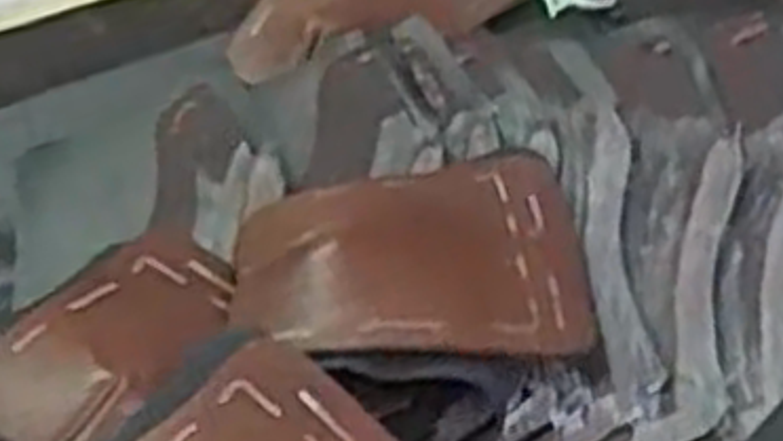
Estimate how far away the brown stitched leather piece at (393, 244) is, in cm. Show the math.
Opposite edges: (234, 256), (584, 256)
Actual size ~ 8.4 cm
Size in the image = 584 - 234 = 350 px
Focal length ~ 1480 px
Distance from the camera = focal length * actual size / size in the image = 1480 * 8.4 / 350 = 35.5 cm
